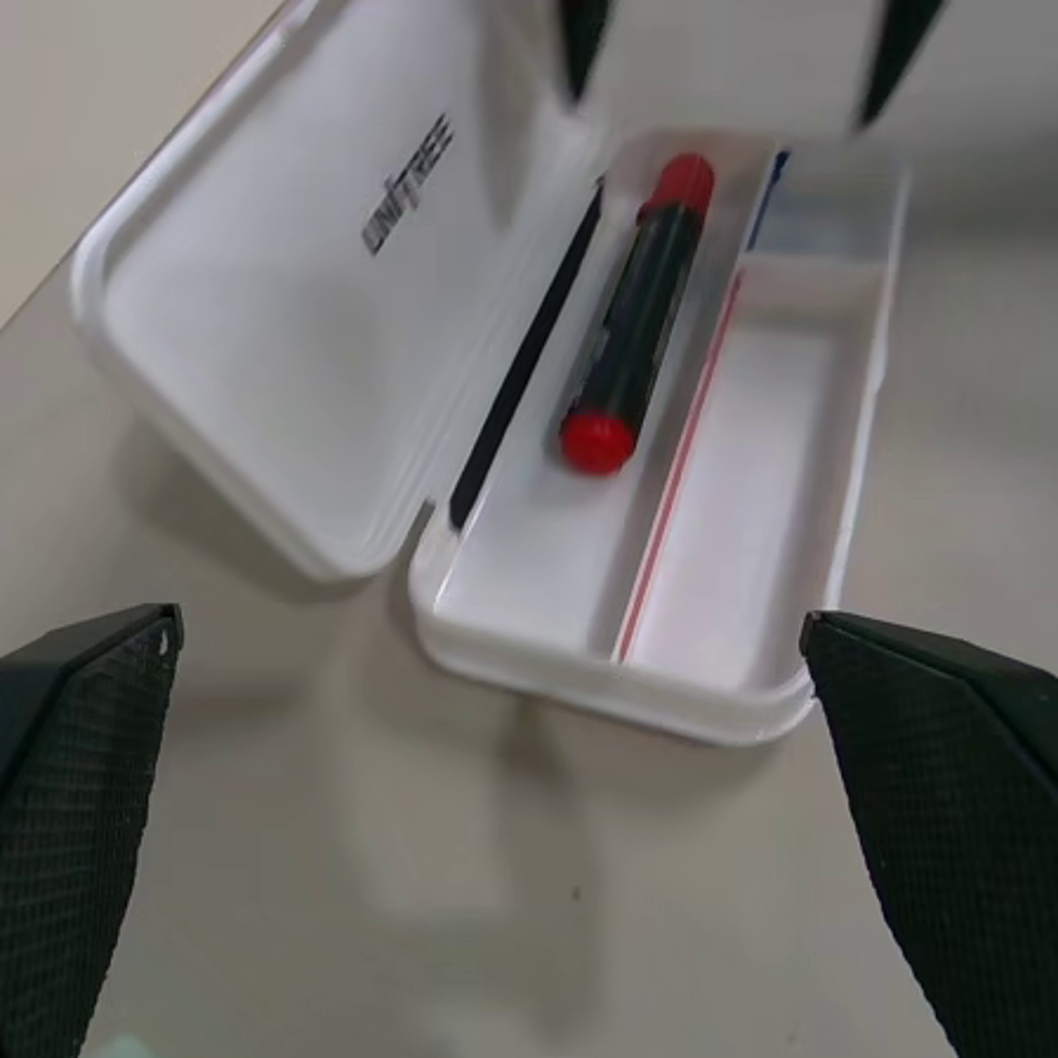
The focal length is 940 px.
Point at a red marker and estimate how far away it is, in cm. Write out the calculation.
Position in the image: (632, 314)
Opposite edges: (610, 303), (672, 326)
Span in pixels = sqrt((672 - 610)^2 + (326 - 303)^2) = 66 px
Real span ≈ 1.8 cm
Depth = focal length * real span / span in pixels = 940 * 1.8 / 66 = 25.6 cm
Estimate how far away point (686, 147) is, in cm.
30.2
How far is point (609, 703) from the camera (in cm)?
20.5
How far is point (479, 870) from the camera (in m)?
0.19
